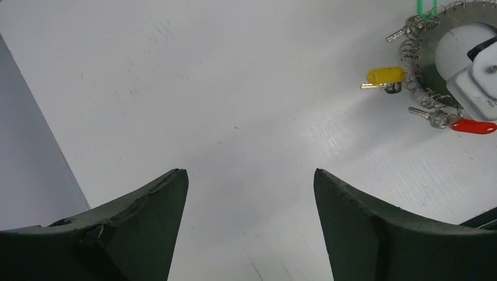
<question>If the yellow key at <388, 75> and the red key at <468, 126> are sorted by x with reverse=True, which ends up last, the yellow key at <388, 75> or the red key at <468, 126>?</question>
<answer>The yellow key</answer>
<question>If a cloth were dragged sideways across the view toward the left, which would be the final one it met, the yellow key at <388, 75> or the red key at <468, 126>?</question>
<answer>The yellow key</answer>
